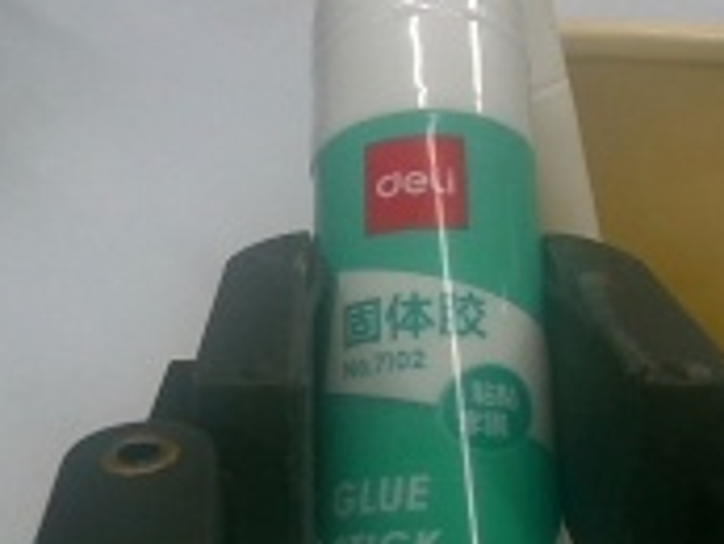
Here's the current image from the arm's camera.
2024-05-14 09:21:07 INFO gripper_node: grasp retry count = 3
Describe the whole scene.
A green and white deli glue stick stands upright between two dark gripper jaws. Behind it is a plain pale grey surface, with something yellowish-tan with a lighter rim on the right.
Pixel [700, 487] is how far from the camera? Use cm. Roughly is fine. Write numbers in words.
Eight centimetres.
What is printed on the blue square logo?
The square logo is red; it says "deli".
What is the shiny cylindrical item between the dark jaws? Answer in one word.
Glue
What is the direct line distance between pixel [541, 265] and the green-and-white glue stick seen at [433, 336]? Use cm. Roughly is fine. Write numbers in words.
Two centimetres.
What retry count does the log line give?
3 retries
